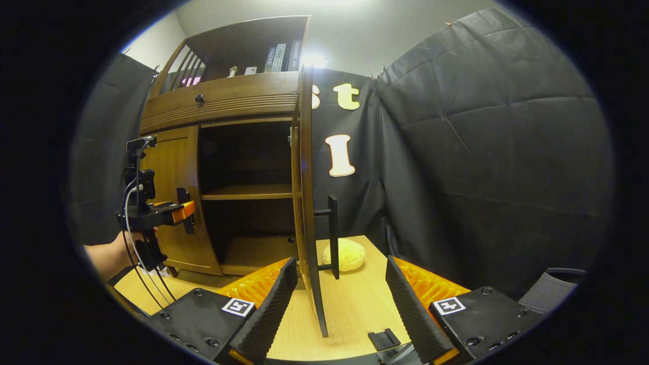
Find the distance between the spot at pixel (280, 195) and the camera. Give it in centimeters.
Roughly 46.9 centimeters from the viewpoint.
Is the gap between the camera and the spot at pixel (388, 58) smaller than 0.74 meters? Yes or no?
no
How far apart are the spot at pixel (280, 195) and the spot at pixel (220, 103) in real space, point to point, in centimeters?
Estimated: 33.7 centimeters.
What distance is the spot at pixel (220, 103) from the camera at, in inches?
About 15.6 inches.
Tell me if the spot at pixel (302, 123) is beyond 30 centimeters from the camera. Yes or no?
no
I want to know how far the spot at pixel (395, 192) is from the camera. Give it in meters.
The camera is 1.009 meters from the spot at pixel (395, 192).
